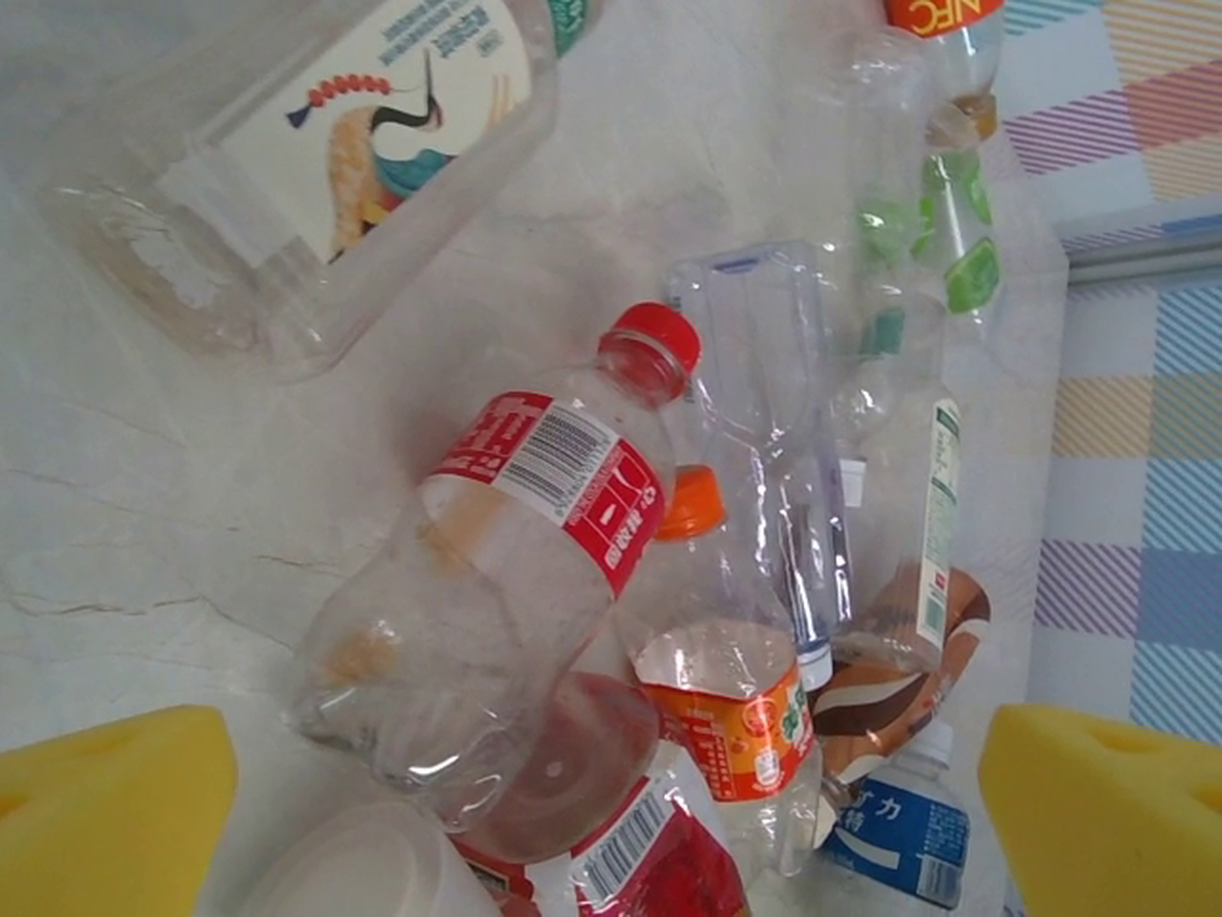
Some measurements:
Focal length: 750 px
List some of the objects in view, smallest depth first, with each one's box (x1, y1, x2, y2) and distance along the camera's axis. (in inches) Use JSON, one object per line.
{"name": "clear plastic bottle", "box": [38, 0, 605, 378], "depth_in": 5.0}
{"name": "clear plastic bottle", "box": [292, 304, 699, 831], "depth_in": 6.4}
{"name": "white plastic cup", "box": [241, 802, 500, 917], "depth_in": 6.9}
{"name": "red labeled plastic bottle", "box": [456, 671, 747, 917], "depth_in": 7.5}
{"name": "clear plastic bottle", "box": [615, 466, 821, 885], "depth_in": 10.2}
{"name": "clear plastic bottle", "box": [668, 243, 852, 693], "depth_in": 10.6}
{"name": "clear plastic bottle", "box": [832, 294, 960, 672], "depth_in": 13.8}
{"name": "clear plastic bottle", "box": [811, 720, 970, 917], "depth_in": 14.3}
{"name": "clear plastic bottle", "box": [913, 147, 1002, 340], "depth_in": 15.7}
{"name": "clear plastic bottle", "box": [886, 0, 1004, 139], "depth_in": 16.7}

